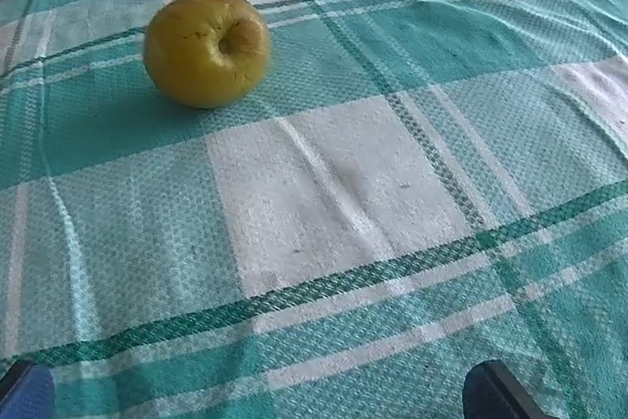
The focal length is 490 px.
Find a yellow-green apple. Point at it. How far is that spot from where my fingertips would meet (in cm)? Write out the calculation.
Where the fingertips would meet: at (260, 357), depth ≈ 12.9 cm
Yellow-green apple: at (207, 47), depth ≈ 16.7 cm
Ahead = object depth - fingertip depth = 16.7 - 12.9 = 3.8 cm
Right of the fingertips ≈ -1.9 cm
Down from the fingertips ≈ -10.0 cm
Total distance = sqrt(ahead^2 + right^2 + down^2) = sqrt(3.8^2 + (-1.9)^2 + (-10.0)^2) = 10.9 cm
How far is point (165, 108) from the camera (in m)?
0.200
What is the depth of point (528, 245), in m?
0.140
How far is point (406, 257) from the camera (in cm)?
14.3
